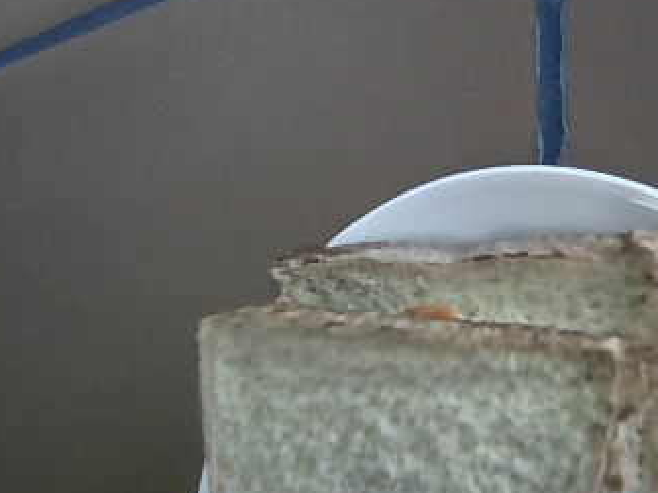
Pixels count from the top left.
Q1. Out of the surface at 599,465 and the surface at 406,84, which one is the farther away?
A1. It would be the surface at 406,84.

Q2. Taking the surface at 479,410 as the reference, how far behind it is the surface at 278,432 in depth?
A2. 30 mm.

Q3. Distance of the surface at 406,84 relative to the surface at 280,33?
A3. Around 69 mm, point to point.

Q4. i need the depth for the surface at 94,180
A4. Maybe 415 mm.

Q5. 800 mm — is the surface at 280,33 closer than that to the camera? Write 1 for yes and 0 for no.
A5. 1

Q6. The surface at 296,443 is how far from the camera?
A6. 198 mm.

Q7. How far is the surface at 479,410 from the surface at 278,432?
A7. Best guess: 49 mm.

